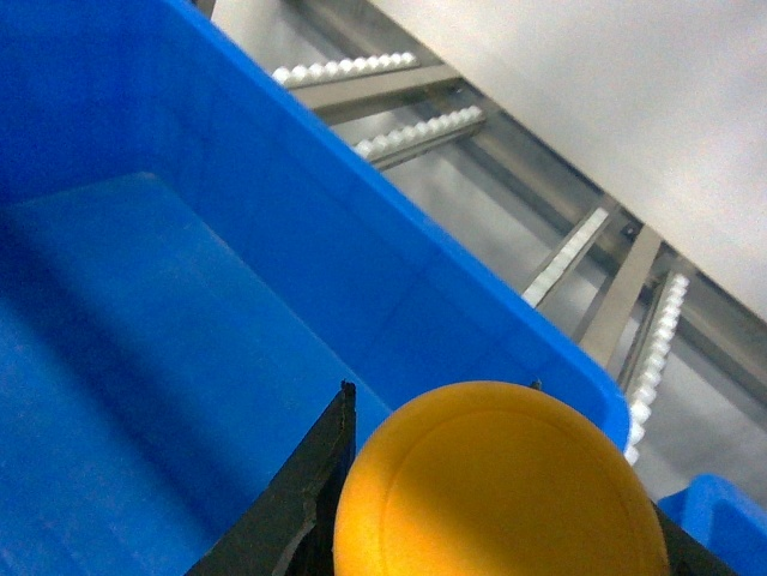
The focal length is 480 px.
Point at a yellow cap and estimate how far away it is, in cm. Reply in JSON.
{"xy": [485, 479], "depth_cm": 6.1}
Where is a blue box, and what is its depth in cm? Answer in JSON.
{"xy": [209, 264], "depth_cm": 40.0}
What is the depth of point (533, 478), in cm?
6.1
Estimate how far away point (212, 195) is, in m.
0.397
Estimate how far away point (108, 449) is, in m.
0.296
